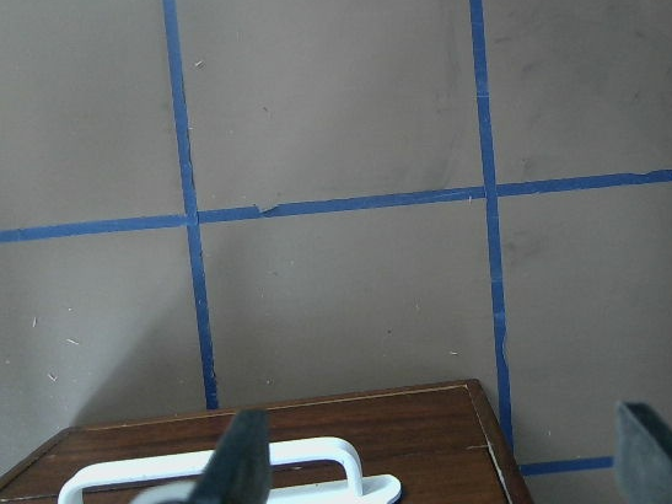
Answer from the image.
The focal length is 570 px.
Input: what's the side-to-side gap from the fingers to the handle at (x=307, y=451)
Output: Left: 6.2 centimetres.
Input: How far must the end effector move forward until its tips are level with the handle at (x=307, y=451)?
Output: ~15.0 centimetres.
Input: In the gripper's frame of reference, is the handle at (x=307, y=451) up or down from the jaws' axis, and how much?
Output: Down: 9.3 centimetres.
